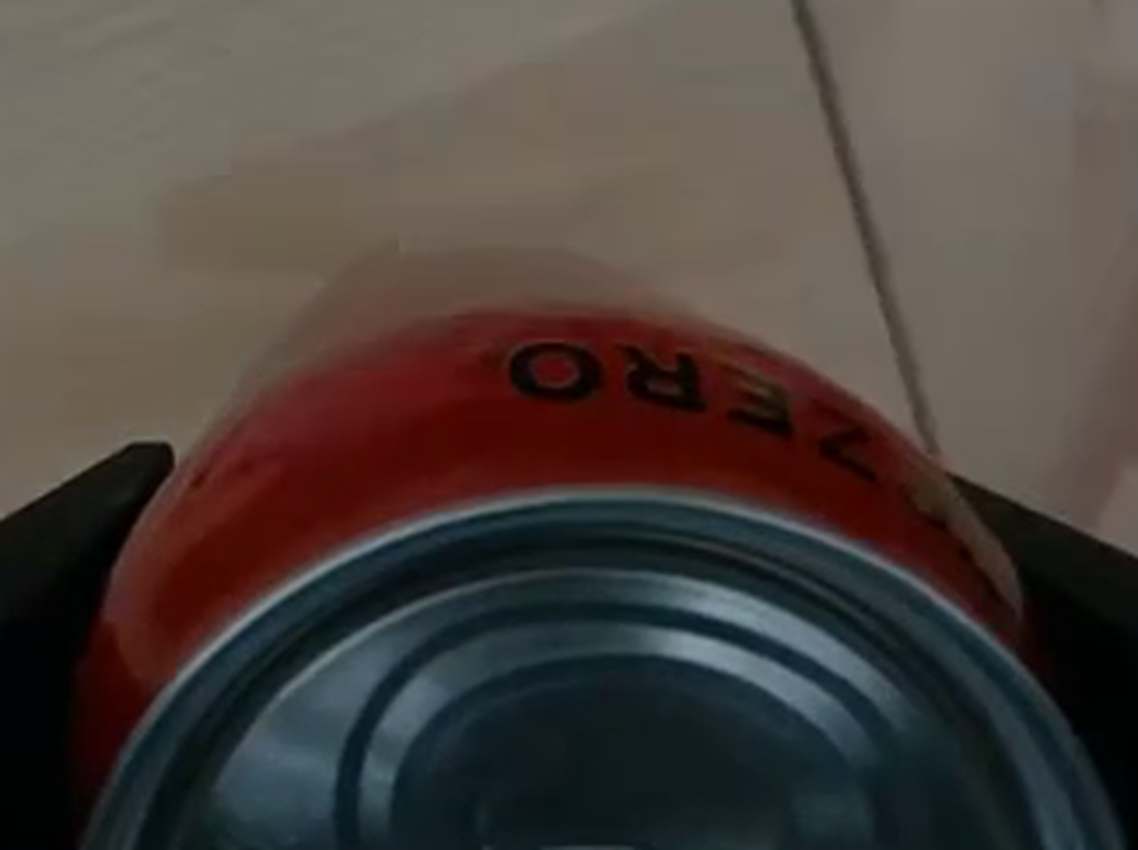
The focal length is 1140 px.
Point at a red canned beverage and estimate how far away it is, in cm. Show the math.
Location: (551, 666)
Endpoints: (106, 599), (1020, 599)
Apparent size = 1020 − 106 = 914 px
True size ≈ 5.8 cm
Distance from the camera = focal length × true size / apparent size = 1140 × 5.8 / 914 = 7.2 cm
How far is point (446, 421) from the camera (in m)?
0.069
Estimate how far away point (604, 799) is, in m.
0.068
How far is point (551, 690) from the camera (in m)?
0.066
